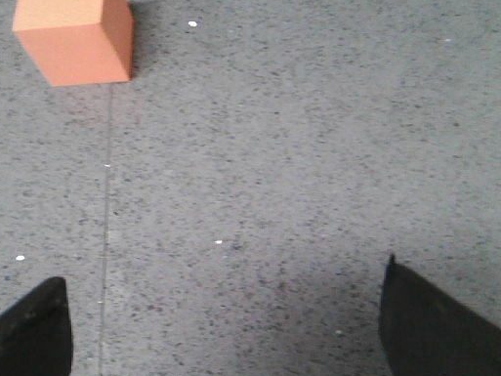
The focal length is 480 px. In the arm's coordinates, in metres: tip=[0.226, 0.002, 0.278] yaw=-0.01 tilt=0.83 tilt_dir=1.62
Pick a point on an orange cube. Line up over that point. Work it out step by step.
Orange cube: at (73, 19)
Going straight down, the gripper lands at: (250, 370)
Offset right in the picture: about -0.103 m
Offset up in the picture: about 0.208 m
Picture right, in the arm's axes = (cos(yaw), sin(yaw)) = (cos(-0.01), sin(-0.01)) = (1.000, -0.010)
Picture up, in the arm's axes = (-sin(yaw), cos(yaw)) = (0.010, 1.000)
Move = offset right * picture right + offset up * picture up = -0.103 * (1.000, -0.010) + 0.208 * (0.010, 1.000) = (-0.101, 0.209) m
New position = tip + move = (0.226, 0.002) + (-0.101, 0.209) = (0.125, 0.211) m
Distance to move = sqrt((-0.101)^2 + 0.209^2) = 0.232 m
Lined up to begin with (within 0.02 m)? 0.232 >= 0.02, so no
